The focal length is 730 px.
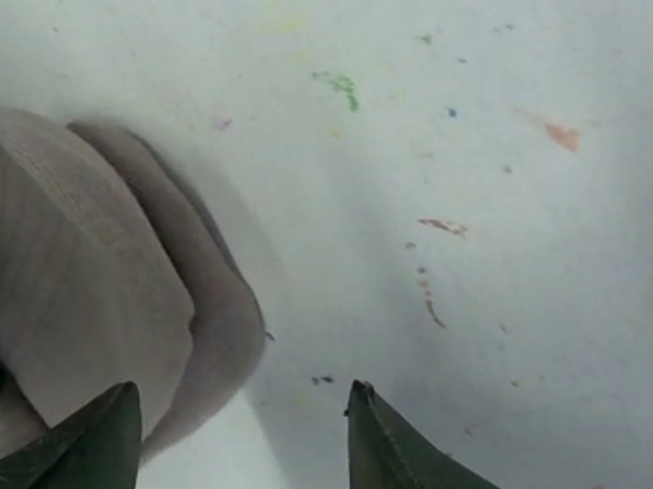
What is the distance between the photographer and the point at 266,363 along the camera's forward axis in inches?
7.01

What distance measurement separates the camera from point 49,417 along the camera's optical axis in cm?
21.9

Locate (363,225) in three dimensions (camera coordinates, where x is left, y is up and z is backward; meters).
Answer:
(-0.007, 0.003, -0.148)

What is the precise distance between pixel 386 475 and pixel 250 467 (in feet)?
0.357

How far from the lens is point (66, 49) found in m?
0.167

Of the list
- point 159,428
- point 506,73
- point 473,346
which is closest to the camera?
point 506,73

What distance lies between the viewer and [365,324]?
158 millimetres

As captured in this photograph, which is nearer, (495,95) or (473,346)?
(495,95)

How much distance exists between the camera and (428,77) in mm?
130

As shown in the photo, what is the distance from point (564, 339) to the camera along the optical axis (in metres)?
0.137

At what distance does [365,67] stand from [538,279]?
0.049 m

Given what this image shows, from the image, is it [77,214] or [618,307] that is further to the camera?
[77,214]

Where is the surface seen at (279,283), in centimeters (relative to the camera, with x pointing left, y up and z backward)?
(1.1, -0.9, -16.5)

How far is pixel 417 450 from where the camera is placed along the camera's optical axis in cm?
10.6

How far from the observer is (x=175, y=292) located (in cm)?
17.3

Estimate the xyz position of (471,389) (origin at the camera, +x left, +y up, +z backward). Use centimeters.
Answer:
(-3.0, -3.0, -15.2)

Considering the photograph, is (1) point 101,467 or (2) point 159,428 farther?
(2) point 159,428

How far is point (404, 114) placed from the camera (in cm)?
13.4

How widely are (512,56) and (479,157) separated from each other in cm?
1.8

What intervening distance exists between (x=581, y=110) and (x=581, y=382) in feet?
0.167

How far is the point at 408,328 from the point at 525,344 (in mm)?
24

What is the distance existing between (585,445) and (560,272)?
38 mm

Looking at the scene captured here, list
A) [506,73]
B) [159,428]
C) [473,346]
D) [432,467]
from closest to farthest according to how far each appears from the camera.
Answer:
[432,467] < [506,73] < [473,346] < [159,428]
